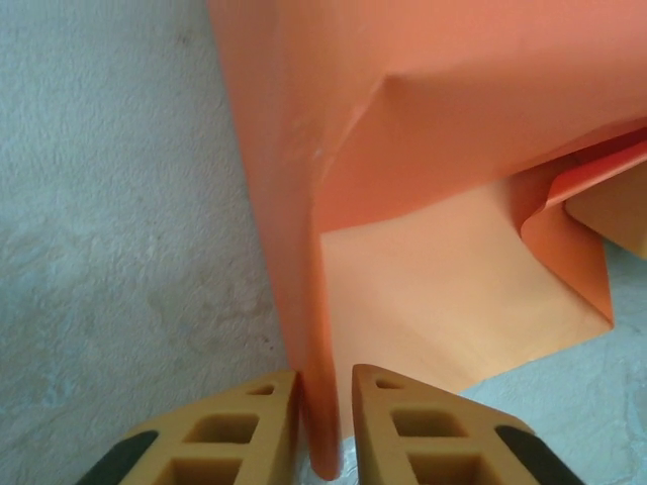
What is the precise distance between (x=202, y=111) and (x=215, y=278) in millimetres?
47

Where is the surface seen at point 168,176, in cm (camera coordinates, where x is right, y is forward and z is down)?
(-4.0, 10.5, -1.7)

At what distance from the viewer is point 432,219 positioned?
0.128 m

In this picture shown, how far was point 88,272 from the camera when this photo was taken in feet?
0.311

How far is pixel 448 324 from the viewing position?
0.125 m

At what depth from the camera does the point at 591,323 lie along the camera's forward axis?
5.70 inches

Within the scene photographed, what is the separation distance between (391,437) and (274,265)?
0.055m

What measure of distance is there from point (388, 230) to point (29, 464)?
10.6cm

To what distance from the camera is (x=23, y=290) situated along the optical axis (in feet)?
0.295

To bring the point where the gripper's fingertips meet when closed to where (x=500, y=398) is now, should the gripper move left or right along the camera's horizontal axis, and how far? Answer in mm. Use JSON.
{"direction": "right", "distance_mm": 58}

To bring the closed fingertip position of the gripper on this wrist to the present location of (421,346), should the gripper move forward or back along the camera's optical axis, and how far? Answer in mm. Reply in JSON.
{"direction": "forward", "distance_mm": 27}

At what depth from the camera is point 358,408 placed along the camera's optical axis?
79mm

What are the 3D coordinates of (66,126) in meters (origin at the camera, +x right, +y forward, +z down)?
(-0.064, 0.099, -0.029)

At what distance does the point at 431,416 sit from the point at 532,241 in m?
0.093

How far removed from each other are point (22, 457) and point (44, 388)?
0.014 meters

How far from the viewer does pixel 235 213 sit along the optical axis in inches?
4.29

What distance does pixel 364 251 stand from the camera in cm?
11.8

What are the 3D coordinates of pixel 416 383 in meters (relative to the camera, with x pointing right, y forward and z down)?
(0.020, 0.080, 0.029)

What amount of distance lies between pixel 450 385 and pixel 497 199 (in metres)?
0.065

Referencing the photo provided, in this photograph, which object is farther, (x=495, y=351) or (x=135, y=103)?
(x=495, y=351)

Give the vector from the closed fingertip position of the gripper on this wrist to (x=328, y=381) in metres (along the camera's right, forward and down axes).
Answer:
(0.001, -0.005, -0.002)

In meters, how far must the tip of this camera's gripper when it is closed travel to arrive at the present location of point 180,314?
0.040

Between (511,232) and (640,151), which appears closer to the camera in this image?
(640,151)

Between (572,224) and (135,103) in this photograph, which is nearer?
(135,103)

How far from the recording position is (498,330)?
0.131 metres
